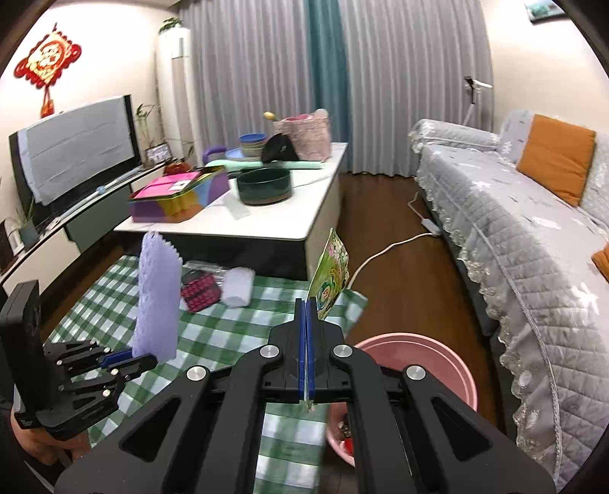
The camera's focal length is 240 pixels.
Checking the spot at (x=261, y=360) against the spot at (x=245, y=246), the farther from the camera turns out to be the spot at (x=245, y=246).
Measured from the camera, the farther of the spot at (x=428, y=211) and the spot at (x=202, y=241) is the spot at (x=428, y=211).
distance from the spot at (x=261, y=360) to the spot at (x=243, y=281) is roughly 37 centimetres
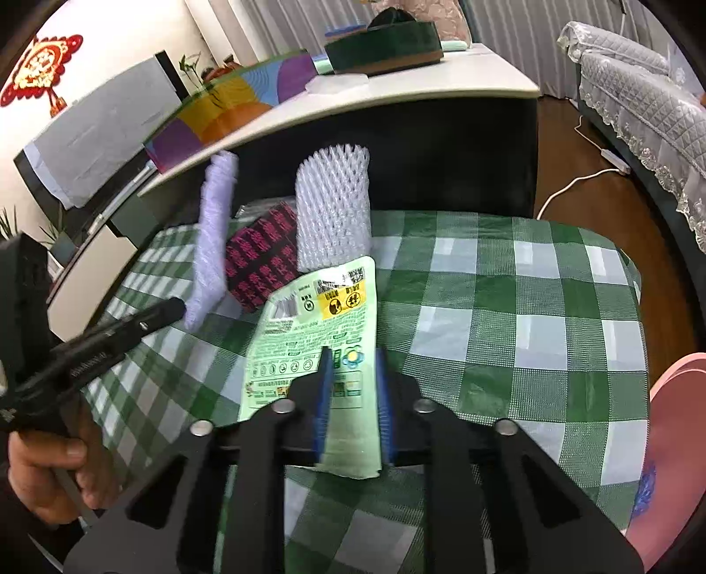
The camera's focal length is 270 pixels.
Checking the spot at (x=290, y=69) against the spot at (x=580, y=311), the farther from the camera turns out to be the spot at (x=290, y=69).
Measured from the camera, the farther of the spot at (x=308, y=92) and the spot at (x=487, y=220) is the spot at (x=308, y=92).
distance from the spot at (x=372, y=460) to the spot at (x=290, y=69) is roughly 46 centimetres
